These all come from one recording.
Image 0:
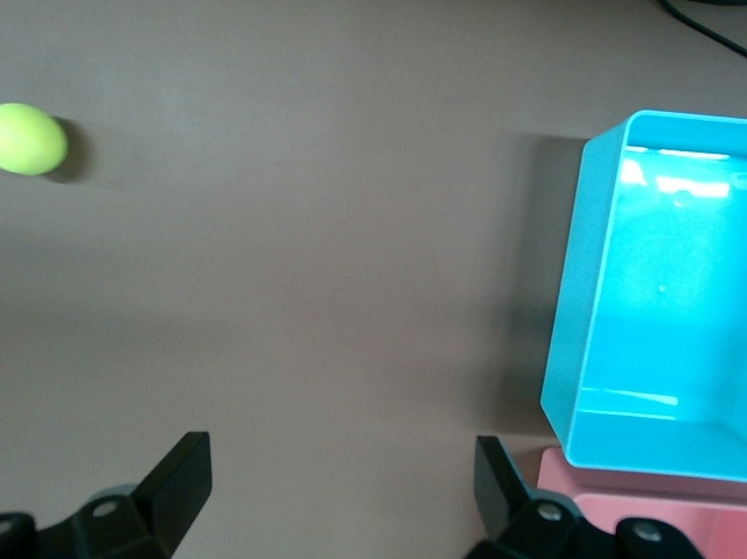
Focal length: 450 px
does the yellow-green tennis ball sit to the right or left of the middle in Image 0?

left

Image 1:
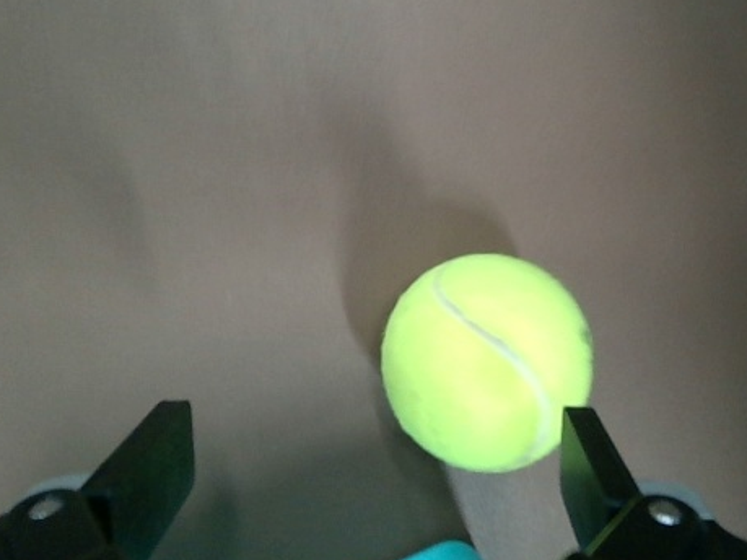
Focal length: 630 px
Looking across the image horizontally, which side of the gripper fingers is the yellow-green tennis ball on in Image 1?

right

